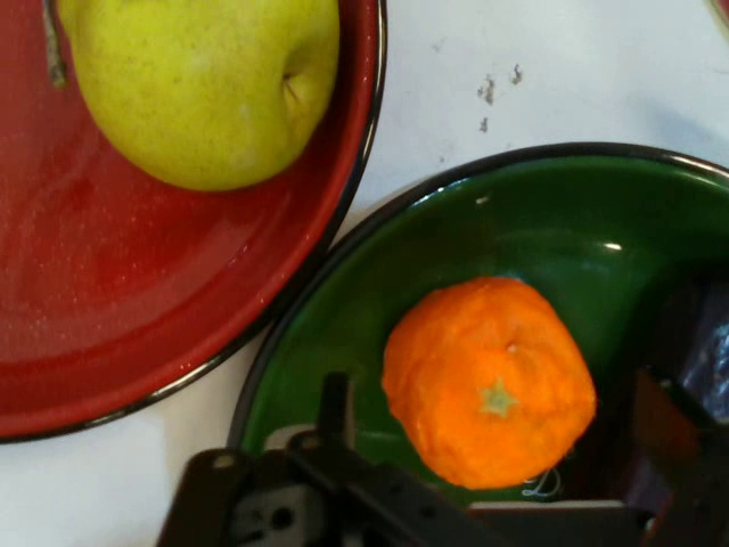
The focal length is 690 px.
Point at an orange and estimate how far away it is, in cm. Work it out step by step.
Location: (489, 382)
Opposite edges: (429, 294), (544, 472)
Size in the image = √((544 − 429)² + (472 − 294)²) = 212 px
Physical size ≈ 6.1 cm
Depth = focal length × physical size ÷ size in the image = 690 × 6.1 ÷ 212 = 19.9 cm
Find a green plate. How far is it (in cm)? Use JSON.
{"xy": [343, 329], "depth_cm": 22.9}
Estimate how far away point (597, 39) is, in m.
0.24
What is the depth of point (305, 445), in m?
0.13
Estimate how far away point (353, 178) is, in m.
0.21
